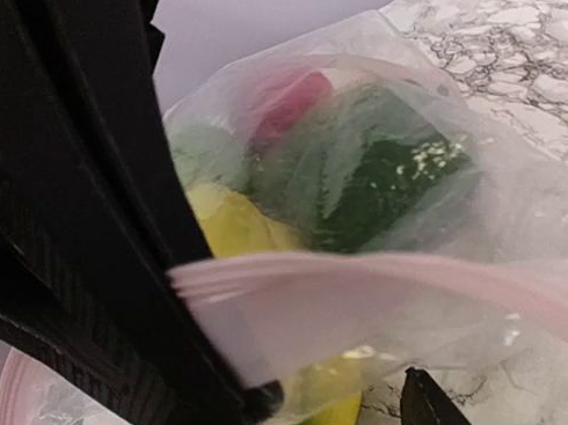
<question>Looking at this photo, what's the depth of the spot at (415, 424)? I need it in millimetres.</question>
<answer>about 79 mm</answer>
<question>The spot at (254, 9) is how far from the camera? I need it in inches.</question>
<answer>about 21.8 in</answer>
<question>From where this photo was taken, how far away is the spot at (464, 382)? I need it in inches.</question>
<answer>about 4.9 in</answer>
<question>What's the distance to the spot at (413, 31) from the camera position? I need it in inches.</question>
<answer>about 15.2 in</answer>
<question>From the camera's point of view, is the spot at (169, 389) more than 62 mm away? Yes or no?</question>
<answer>no</answer>
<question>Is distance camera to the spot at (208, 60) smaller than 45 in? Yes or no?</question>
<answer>yes</answer>
